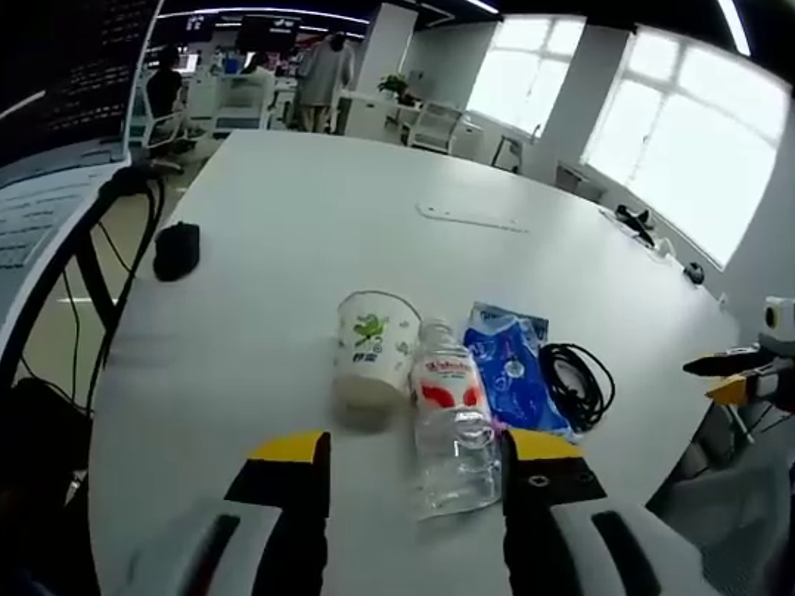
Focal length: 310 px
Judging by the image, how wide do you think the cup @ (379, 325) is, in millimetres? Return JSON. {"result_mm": 57}
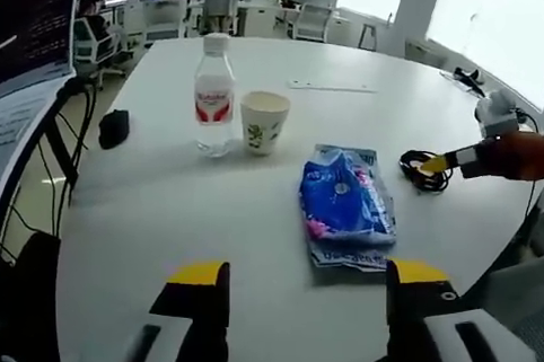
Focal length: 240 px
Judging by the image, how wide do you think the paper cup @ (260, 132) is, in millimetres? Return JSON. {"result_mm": 57}
